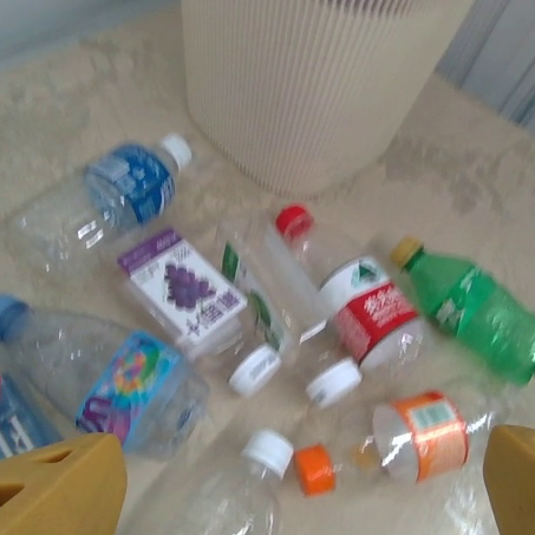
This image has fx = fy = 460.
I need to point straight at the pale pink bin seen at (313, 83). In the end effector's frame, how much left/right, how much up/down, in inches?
Move 0.4 in to the right and 2.1 in up.
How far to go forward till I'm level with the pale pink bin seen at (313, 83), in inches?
It's 12.3 in.
